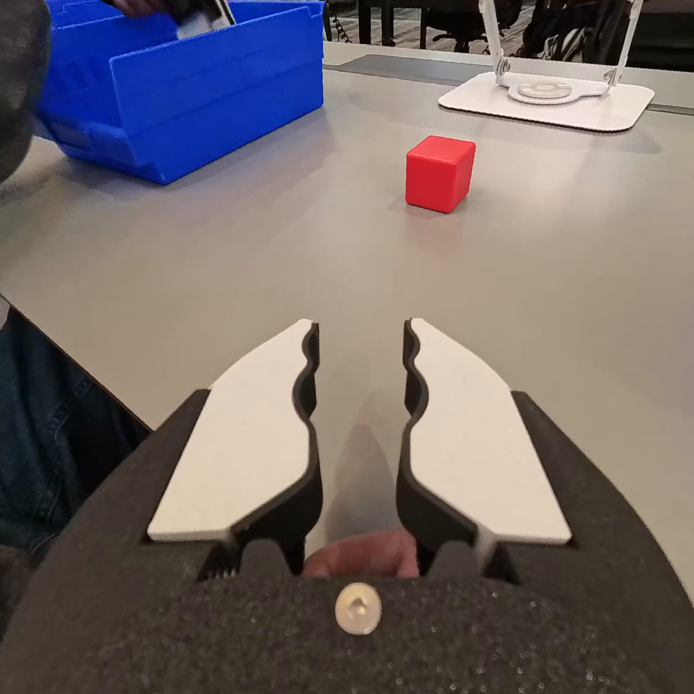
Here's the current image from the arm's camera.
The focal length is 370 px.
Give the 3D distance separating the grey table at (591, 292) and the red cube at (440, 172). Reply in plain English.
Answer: roughly 5.5 inches
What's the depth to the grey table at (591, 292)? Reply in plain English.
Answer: The camera is 8.9 inches from the grey table at (591, 292).
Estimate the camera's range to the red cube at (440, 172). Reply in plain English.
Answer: About 11.0 inches from the camera.
